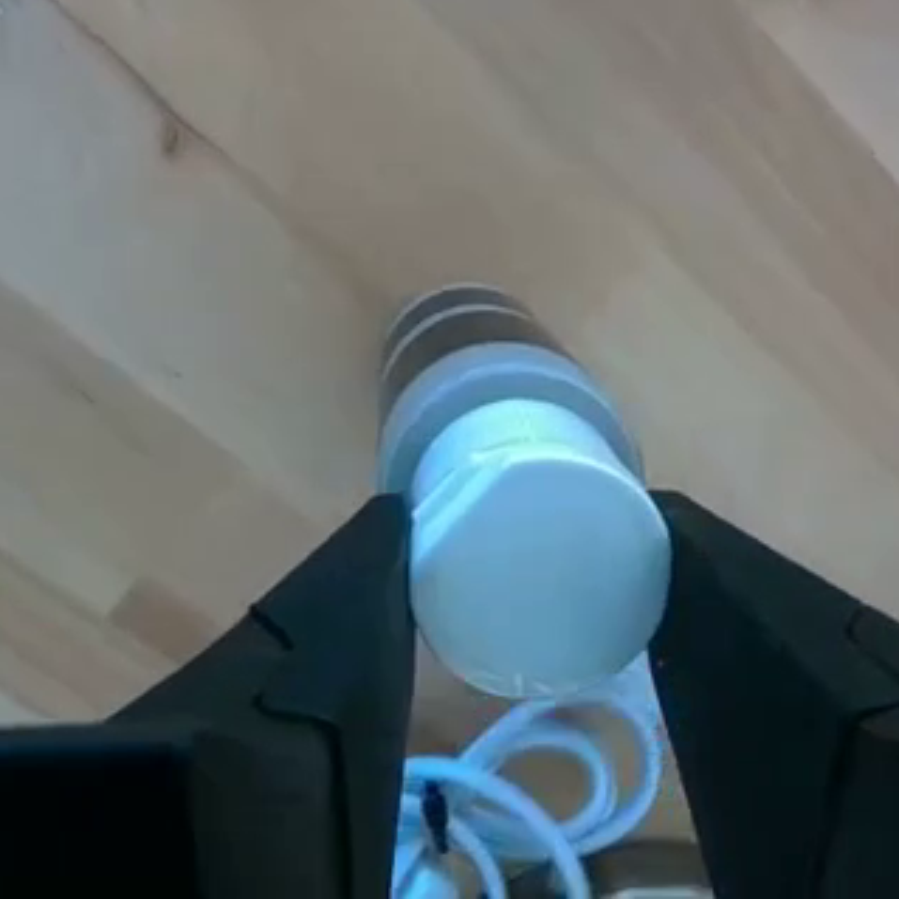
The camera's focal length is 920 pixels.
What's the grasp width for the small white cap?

2.6 cm

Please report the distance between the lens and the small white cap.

9.0 cm

